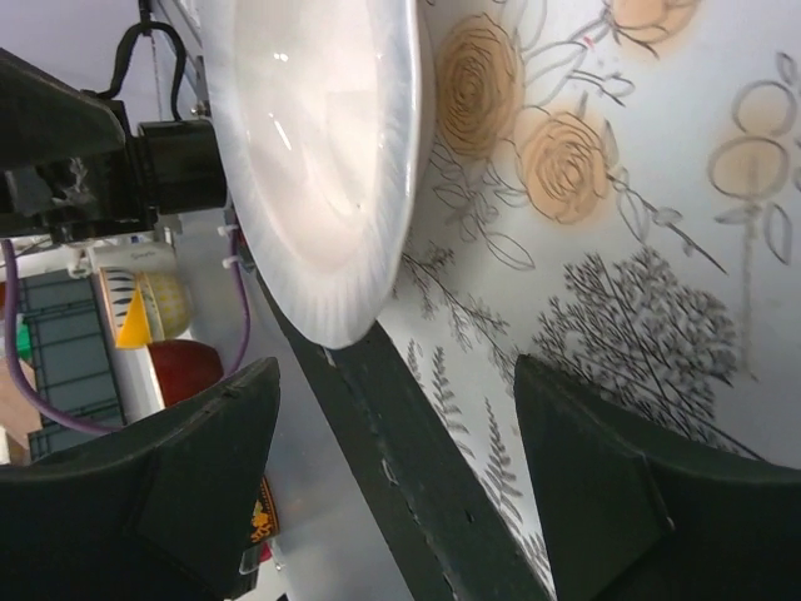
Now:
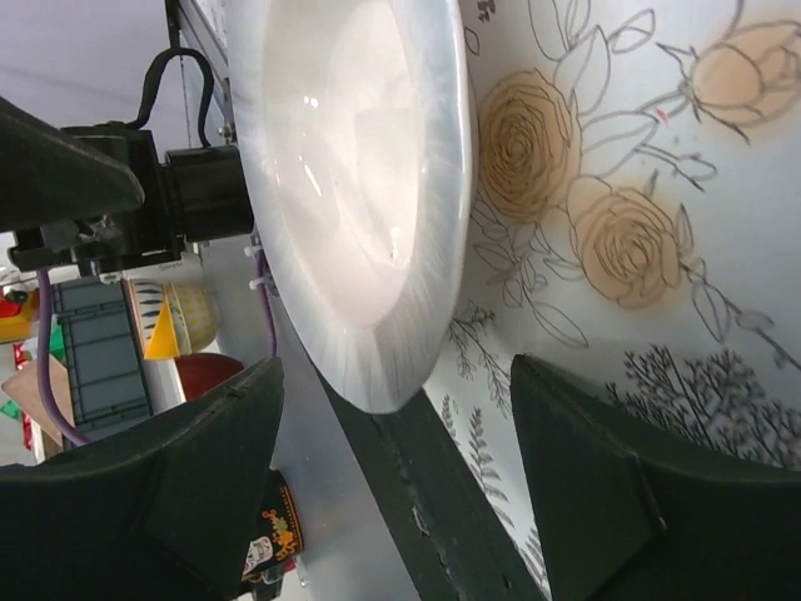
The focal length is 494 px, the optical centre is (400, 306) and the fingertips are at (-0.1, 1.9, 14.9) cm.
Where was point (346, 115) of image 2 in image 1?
[315, 74]
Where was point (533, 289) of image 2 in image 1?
[486, 221]
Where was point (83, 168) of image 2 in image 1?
[64, 106]
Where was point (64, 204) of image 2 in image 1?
[44, 145]
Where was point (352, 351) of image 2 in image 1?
[319, 296]
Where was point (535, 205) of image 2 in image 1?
[485, 141]
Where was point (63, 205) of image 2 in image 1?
[43, 146]
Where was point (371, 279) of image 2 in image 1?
[336, 229]
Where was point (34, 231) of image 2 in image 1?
[4, 192]
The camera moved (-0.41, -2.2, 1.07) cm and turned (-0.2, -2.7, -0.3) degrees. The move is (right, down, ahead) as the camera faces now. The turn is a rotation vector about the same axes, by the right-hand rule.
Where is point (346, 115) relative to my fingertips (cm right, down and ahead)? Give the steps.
Match in image 1: (315, 74)
Lens distortion: small
With the camera's turn undone = (315, 74) rotated by (0.2, 2.7, 0.3) degrees = (340, 73)
Shift in y = 73 - 115 = -42 px
Pixels from centre = 73 - 306 = -233 px
Depth = (focal length * move down - pixels from centre * move ahead) / shift = (494 * (-2.2) - (-233) * 1.07) / (-42) = (-1086.8 - (-249.31)) / (-42) = -837.49 / (-42) = 19.9 cm
Right of the camera = (x - centre x) * depth / focal length = (346 - 400) * 19.9 / 494 = -2.2 cm
Down from the camera = (y - centre y) * depth / focal length = (115 - 306) * 19.9 / 494 = -7.7 cm
Offset = (right, down, depth) - fingertips = (-2.2, -7.7, 19.9) - (-0.1, 1.9, 14.9) = (-2.1, -9.6, 5.0) cm
Between the fingers? no
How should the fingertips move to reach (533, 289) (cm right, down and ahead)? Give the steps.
Match in image 1: (486, 221)
Lens distortion: small
With the camera's turn undone = (486, 221) rotated by (0.2, 2.7, 0.3) degrees = (511, 219)
Shift in y = 219 - 289 = -70 px
Pixels from centre = 219 - 306 = -87 px
Depth = (focal length * move down - pixels from centre * move ahead) / shift = (494 * (-2.2) - (-87) * 1.07) / (-70) = (-1086.8 - (-93.09)) / (-70) = -993.71 / (-70) = 14.2 cm
Right of the camera = (x - centre x) * depth / focal length = (533 - 400) * 14.2 / 494 = 3.8 cm
Down from the camera = (y - centre y) * depth / focal length = (289 - 306) * 14.2 / 494 = -0.5 cm
Offset = (right, down, depth) - fingertips = (3.8, -0.5, 14.2) - (-0.1, 1.9, 14.9) = (3.9, -2.4, -0.7) cm
Between the fingers? no
